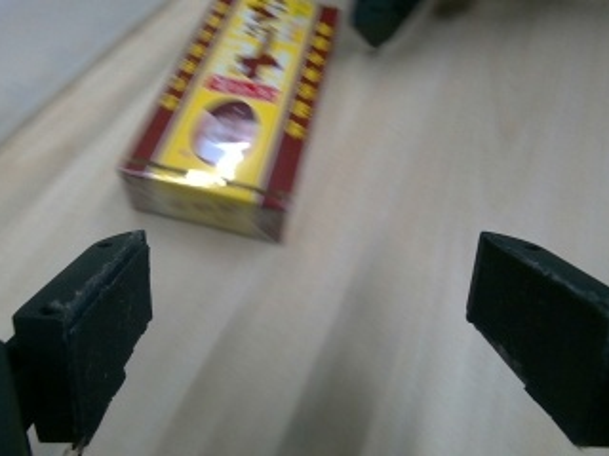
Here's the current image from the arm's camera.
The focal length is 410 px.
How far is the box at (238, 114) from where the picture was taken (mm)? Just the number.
150
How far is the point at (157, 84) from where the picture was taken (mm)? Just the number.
188
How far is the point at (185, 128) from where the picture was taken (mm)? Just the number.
144
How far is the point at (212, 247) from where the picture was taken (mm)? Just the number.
149
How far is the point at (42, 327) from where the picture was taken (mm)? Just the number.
59
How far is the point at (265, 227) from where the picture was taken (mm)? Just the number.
145
